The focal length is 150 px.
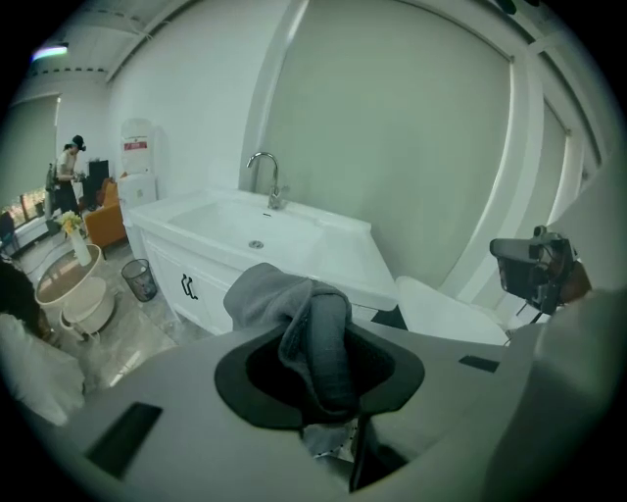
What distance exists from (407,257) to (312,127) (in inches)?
40.39

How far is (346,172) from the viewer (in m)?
0.79

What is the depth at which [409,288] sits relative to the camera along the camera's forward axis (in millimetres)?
682

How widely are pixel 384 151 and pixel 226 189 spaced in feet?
3.11

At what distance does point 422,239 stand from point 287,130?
43.32 inches

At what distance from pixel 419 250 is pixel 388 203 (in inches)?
15.96

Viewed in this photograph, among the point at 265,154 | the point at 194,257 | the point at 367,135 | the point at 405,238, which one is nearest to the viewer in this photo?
the point at 194,257

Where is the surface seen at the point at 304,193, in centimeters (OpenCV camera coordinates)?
(-6.5, -33.8, 89.1)

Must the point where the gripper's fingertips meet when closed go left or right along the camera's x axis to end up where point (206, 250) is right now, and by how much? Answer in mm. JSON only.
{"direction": "left", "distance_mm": 308}

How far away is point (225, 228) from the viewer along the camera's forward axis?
0.71m

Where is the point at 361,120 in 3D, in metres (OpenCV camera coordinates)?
(0.257, -0.709, 0.651)

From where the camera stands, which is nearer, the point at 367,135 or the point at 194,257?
the point at 194,257

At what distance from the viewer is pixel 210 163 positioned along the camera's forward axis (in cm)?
75.0

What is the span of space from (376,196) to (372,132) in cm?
36.7

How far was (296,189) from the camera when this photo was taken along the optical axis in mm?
890

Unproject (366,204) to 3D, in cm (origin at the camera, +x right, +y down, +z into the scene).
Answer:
(31.4, -26.1, 84.6)

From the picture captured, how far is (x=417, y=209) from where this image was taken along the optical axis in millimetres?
789

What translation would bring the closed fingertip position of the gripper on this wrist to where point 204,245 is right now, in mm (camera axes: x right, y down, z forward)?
(-310, -59, 241)

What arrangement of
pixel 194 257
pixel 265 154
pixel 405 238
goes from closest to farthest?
pixel 194 257
pixel 265 154
pixel 405 238

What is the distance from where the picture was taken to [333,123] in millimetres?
687

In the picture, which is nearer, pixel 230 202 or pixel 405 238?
pixel 230 202

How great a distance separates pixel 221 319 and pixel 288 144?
3.229 ft

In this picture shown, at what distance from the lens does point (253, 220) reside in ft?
2.35

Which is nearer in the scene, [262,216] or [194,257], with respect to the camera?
[194,257]

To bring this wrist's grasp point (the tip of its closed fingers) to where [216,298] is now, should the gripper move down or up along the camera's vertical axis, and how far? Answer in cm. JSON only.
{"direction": "down", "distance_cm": 13.6}

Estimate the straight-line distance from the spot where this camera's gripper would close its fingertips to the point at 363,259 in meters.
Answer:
0.44

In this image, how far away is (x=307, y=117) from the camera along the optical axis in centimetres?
69.5
